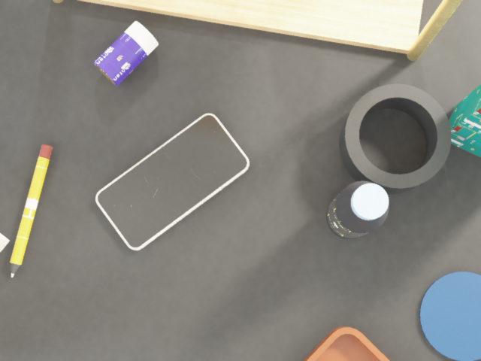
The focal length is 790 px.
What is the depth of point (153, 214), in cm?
79.2
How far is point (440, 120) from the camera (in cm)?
76.5
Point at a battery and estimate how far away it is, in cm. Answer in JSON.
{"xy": [126, 53], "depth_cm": 79.1}
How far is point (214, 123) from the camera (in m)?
0.81
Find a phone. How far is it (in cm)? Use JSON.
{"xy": [172, 181], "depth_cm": 79.7}
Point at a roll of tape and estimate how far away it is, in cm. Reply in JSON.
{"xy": [414, 108], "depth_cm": 78.7}
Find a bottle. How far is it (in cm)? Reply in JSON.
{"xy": [358, 210], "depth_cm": 66.2}
